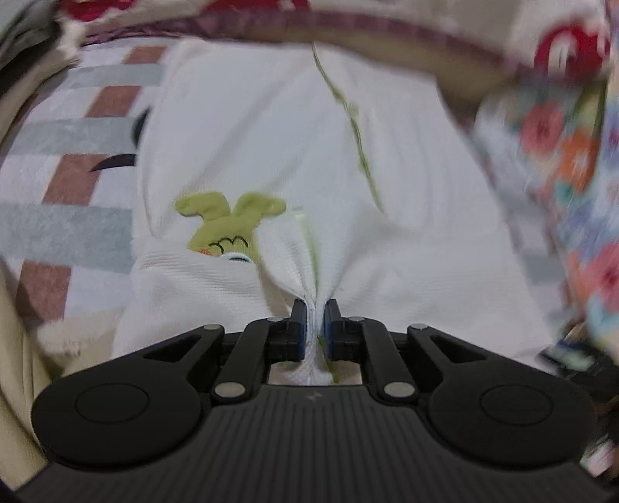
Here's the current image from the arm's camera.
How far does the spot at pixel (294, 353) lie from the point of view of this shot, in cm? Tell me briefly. Estimated at 9.8 centimetres.
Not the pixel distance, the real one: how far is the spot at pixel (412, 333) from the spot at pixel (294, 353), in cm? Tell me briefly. Roughly 4.2 centimetres in a straight line.
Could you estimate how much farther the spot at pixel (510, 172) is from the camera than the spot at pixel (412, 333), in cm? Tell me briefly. It's 40.1 centimetres deeper.
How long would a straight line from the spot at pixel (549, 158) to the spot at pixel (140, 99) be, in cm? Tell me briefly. Just about 91.2 centimetres.
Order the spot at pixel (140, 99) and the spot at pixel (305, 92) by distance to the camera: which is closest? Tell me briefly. Closer: the spot at pixel (140, 99)
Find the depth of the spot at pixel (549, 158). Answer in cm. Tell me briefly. 56.6 centimetres from the camera.
